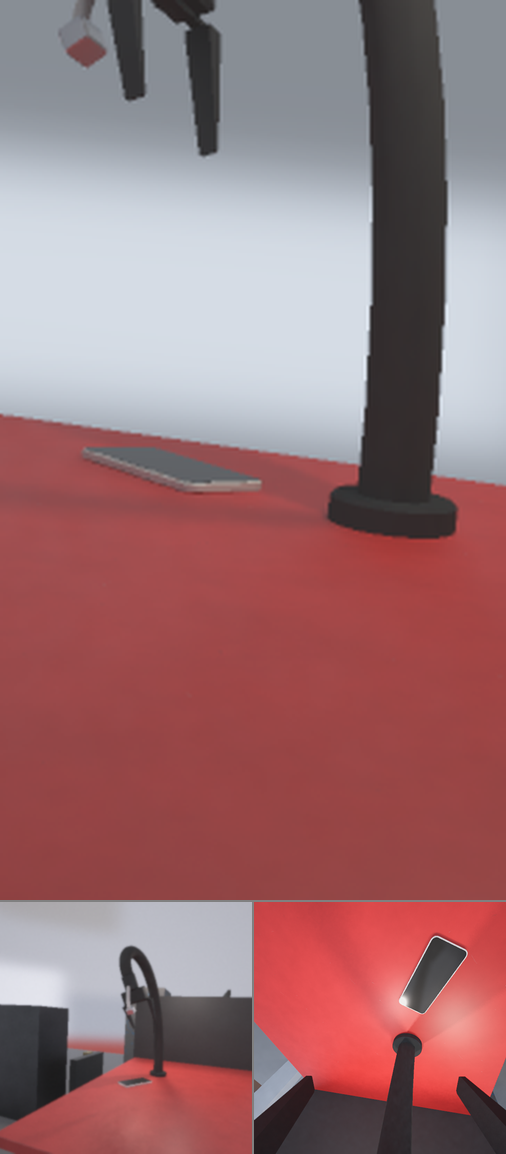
Which sits closer to the camera, the point at <303, 971> or the phone located at <432, 974>, in this frame? Use a full sentence. -> Looking at the point at <303, 971> and the phone located at <432, 974>, the camera sits closer to the phone located at <432, 974>.
Need depth of the point at <322, 1066> from the camera. Answer in centimeters. Use a full sentence. -> The depth at the point at <322, 1066> is 65cm.
Need the camera-distance difference: the point at <377, 1032> minus the point at <401, 939>. Answer in centimeters. Use a full sentence. -> Relative to the point at <401, 939>, the point at <377, 1032> is further back by 16cm.
